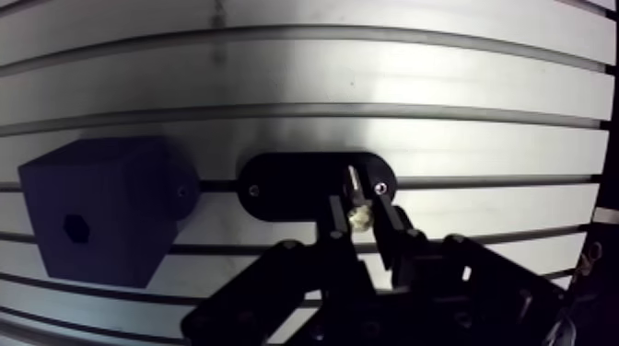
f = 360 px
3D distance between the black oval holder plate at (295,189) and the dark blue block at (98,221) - 12.1 centimeters
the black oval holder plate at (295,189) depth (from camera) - 22.4 centimeters
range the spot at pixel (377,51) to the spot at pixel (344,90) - 3.3 centimeters
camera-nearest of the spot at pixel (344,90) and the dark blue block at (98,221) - the dark blue block at (98,221)
